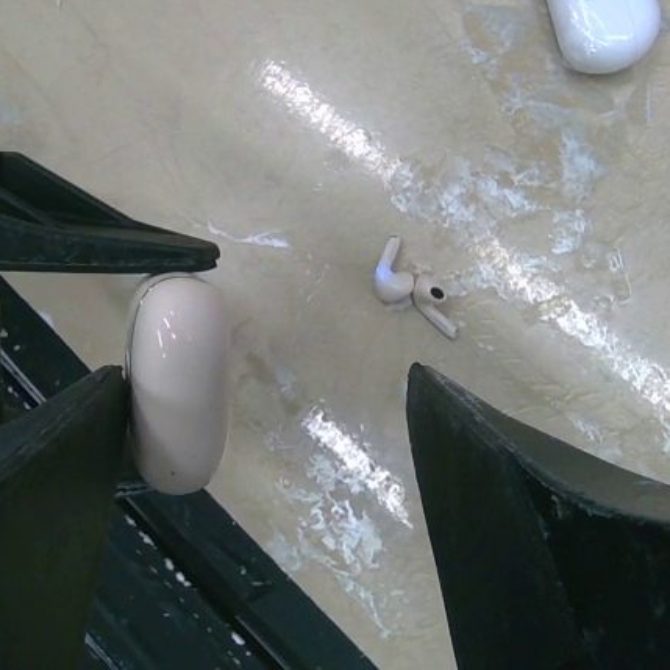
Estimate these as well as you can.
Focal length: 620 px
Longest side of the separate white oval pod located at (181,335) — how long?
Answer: 2.0 inches or so.
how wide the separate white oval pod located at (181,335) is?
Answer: About 0.9 inches, judging by the image.
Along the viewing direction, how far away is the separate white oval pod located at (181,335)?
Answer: It's 5.3 inches away.
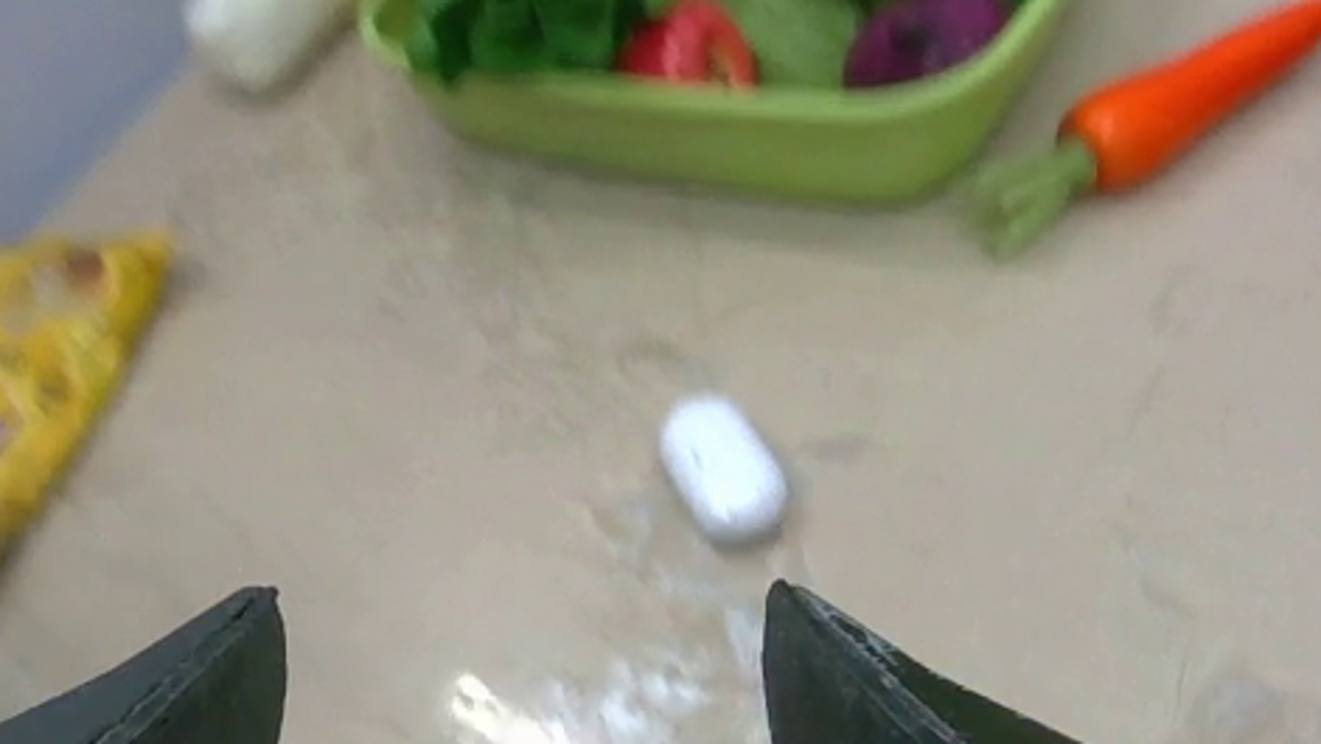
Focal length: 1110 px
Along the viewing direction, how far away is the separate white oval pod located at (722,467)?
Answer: It's 17.1 inches away.
